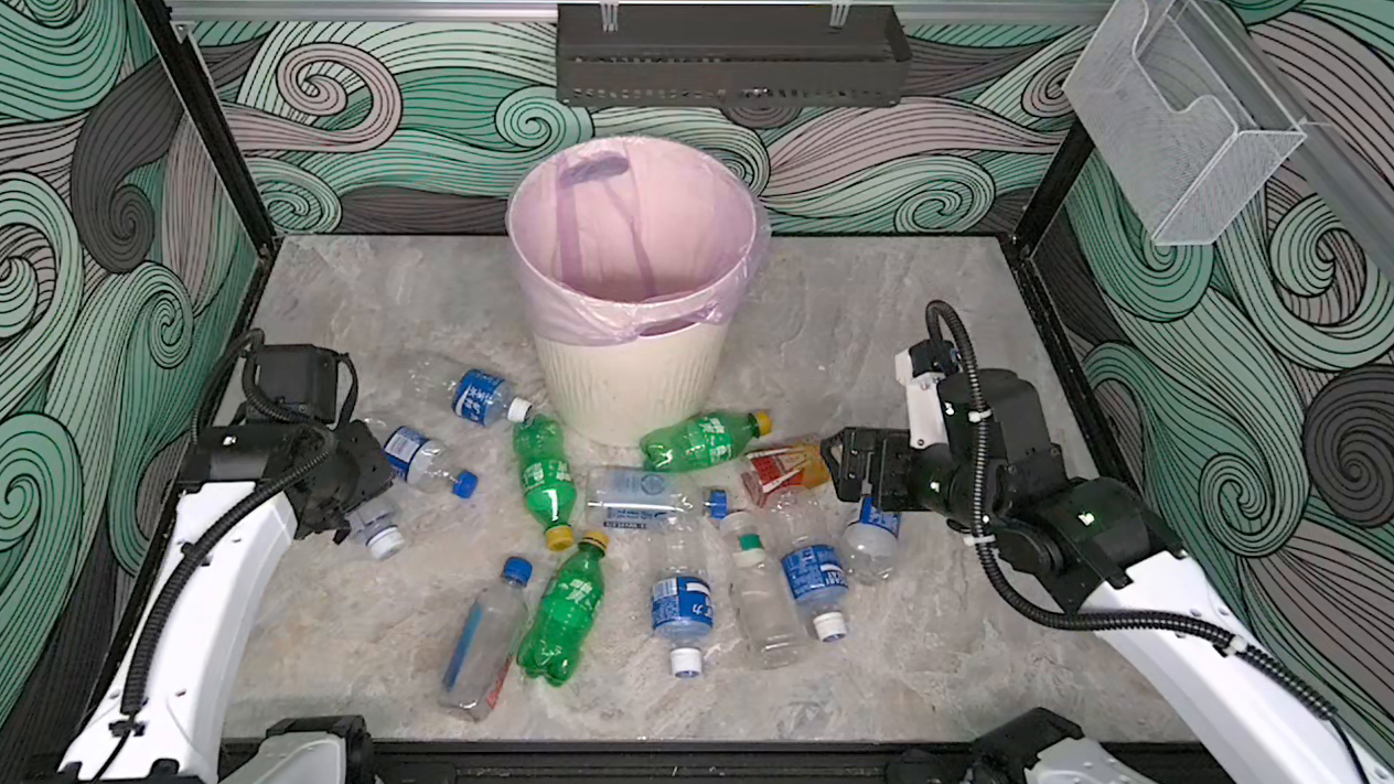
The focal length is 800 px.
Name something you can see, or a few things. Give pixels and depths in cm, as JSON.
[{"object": "green soda bottle", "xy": [569, 608], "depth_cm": 81.2}, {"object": "clear bottle green cap", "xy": [768, 619], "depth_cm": 86.9}, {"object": "clear bottle blue red insert", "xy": [481, 656], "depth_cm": 84.1}, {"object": "green soda bottle", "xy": [537, 437], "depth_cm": 98.3}, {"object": "pink plastic bin liner", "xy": [613, 239], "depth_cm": 102.3}, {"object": "green soda bottle by bin", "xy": [706, 438], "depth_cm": 94.6}]
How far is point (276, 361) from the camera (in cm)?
62.5
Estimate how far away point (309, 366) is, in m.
0.64
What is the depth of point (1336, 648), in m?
0.75
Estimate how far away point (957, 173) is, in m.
1.19
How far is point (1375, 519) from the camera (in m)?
0.71
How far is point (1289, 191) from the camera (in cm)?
79.9
